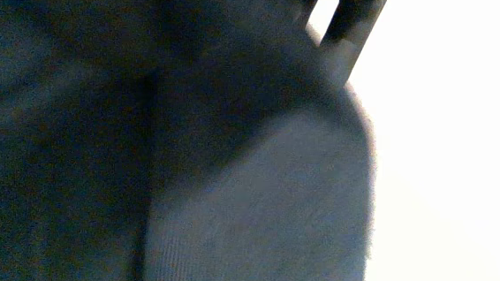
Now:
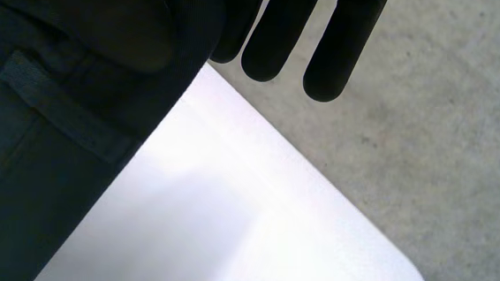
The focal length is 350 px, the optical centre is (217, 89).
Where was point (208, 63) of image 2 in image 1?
hidden
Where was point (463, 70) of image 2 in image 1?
out of view
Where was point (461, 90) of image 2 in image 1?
out of view
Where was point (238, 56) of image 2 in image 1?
hidden
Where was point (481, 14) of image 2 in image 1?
out of view
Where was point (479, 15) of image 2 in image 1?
out of view
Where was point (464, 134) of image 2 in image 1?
out of view
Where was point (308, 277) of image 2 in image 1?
out of view
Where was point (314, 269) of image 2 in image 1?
out of view
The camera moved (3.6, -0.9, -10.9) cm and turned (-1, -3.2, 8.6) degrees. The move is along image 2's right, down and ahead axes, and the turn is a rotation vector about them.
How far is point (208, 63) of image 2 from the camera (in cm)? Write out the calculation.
Same point in image 1: hidden, so can't triangulate
Depth by eye ~ 74.8 cm
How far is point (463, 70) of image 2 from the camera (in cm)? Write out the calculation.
Same point in image 1: out of view, so can't triangulate
Depth by eye ~ 53.1 cm
